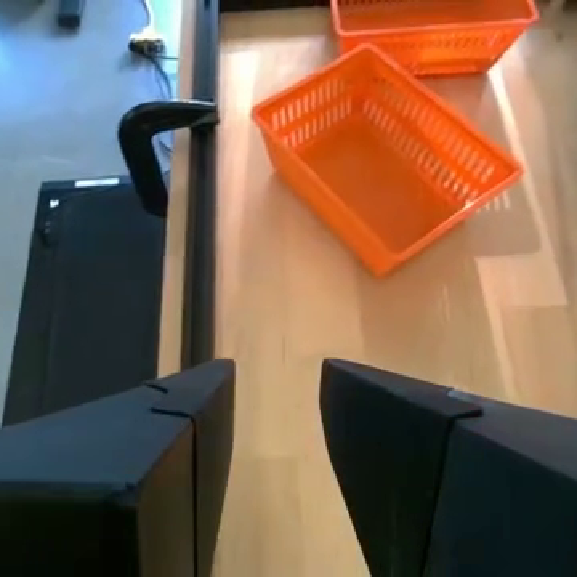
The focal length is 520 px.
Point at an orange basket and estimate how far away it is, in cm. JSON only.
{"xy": [390, 165], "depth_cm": 41.8}
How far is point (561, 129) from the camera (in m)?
0.42
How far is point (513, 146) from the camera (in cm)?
41.9
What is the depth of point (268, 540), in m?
0.31
